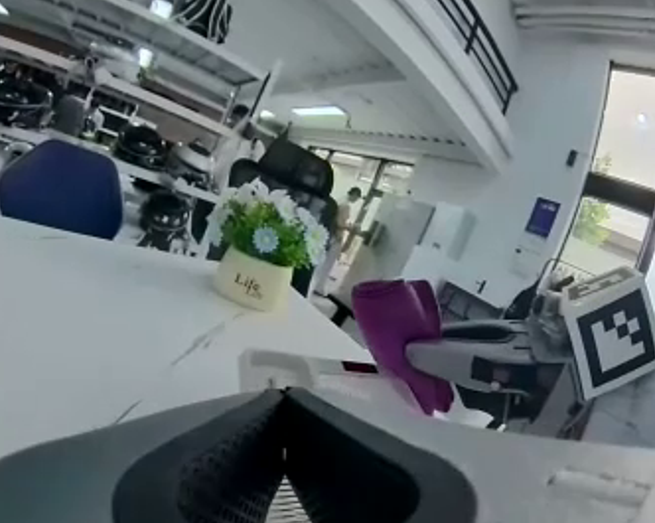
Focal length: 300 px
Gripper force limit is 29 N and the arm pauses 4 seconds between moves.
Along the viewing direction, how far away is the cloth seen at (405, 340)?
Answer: I'd say 0.261 metres.
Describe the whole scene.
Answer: A white table with a marble-like pattern holds a small pot of white and pale blue flowers, with dark gripper fingers in the foreground. On the right, another gripper with a black-and-white square marker holds something purple. Behind them are chairs, shelves full of equipment, tall windows and a person in the background.
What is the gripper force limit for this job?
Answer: 29 N
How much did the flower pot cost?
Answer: The photo can't show that.
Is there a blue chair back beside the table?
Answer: Yes, on the left.
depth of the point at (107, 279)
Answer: That's 0.328 metres.
